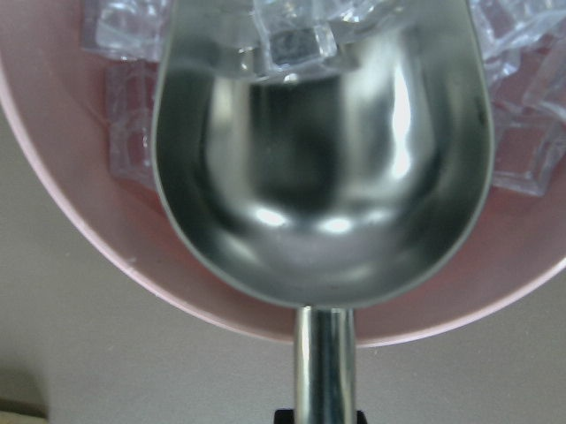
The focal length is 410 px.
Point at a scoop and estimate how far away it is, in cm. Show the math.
Location: (322, 151)
Opposite edges: (166, 212), (479, 212)
Size in pixels = 479 - 166 = 313 px
Actual size ~ 8.7 cm
Depth = focal length * actual size / size in pixels = 410 * 8.7 / 313 = 11.4 cm
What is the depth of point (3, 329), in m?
0.21
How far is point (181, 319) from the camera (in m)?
0.22
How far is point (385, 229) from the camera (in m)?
0.12
